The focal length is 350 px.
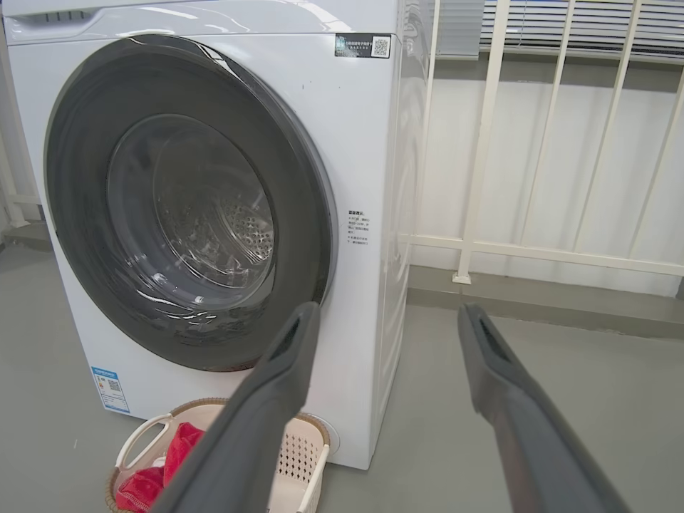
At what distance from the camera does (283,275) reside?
1.657 ft

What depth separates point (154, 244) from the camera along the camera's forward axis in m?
0.66

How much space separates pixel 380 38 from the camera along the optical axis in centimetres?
41.5

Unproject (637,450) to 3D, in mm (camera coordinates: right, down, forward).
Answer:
(641, 422, 656)

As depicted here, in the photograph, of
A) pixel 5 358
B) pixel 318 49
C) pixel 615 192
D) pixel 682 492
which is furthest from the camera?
pixel 615 192

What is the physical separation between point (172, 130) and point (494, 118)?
3.646 ft

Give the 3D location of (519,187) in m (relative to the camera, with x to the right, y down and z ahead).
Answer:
(0.668, -0.262, 1.291)

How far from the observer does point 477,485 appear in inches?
23.79

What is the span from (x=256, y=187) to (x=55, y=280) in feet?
4.89

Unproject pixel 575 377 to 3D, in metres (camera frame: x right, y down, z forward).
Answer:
(0.658, 0.343, 0.902)

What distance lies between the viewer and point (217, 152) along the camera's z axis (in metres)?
0.54

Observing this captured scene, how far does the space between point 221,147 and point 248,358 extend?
0.32 meters

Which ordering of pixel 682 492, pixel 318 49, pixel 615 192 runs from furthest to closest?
pixel 615 192 → pixel 682 492 → pixel 318 49

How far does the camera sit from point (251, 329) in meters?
0.55

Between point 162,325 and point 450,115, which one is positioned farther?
point 450,115

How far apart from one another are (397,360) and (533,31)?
3.693ft

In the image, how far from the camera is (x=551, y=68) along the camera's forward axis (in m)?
1.16

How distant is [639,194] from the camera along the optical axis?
1.17 m

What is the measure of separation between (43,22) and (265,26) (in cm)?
35.3

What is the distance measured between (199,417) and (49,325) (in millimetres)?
892

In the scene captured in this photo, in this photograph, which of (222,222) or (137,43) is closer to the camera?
(137,43)

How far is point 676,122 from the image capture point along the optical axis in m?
1.00

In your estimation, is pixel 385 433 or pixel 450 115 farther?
pixel 450 115
